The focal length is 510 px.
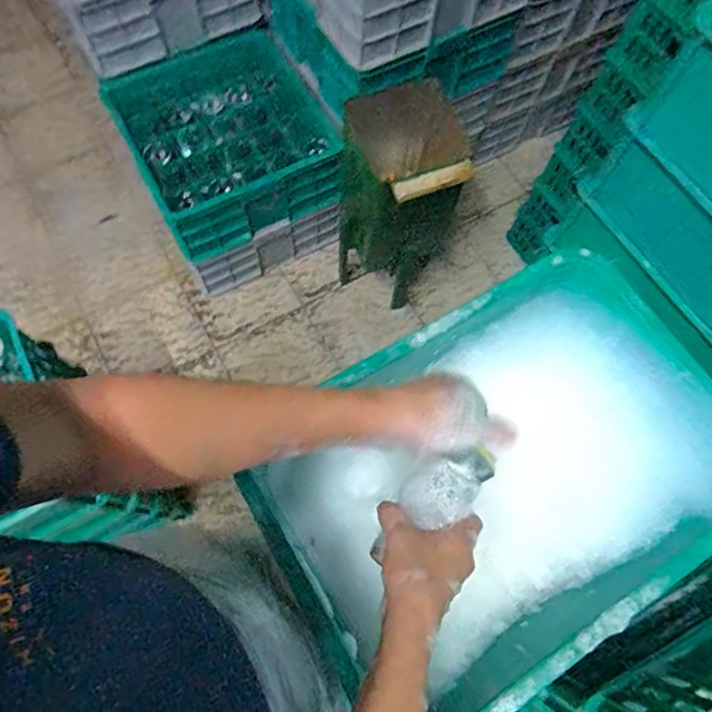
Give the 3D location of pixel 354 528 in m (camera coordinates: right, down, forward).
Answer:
(-0.002, 0.217, 0.641)

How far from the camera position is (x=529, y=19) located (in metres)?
1.392

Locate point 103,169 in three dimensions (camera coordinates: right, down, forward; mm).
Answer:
(-876, -646, 1761)

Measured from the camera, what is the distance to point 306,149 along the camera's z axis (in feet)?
4.496

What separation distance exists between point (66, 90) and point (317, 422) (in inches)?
78.70

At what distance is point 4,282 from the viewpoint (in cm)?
156.0

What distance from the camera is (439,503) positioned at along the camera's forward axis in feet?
1.586

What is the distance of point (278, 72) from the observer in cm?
143.7

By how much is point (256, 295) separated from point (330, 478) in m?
1.036

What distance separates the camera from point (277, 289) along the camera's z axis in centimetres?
162.1

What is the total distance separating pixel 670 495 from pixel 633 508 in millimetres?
44

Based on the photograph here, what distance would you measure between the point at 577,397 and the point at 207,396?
49.5 cm

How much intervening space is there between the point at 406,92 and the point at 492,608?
4.074 ft

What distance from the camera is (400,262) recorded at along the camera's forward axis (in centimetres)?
158.4

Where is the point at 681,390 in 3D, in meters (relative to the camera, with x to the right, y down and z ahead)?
(0.404, 0.043, 0.631)

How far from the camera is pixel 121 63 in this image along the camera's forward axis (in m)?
1.440

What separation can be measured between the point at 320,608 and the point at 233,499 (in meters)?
0.143

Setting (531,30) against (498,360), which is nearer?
(498,360)

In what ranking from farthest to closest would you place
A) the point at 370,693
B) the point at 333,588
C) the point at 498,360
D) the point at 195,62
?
the point at 195,62 → the point at 498,360 → the point at 333,588 → the point at 370,693

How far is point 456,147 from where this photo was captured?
5.052ft

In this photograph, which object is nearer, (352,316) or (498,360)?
(498,360)

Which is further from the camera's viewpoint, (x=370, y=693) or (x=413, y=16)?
(x=413, y=16)

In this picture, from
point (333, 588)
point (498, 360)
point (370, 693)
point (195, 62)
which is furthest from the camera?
point (195, 62)
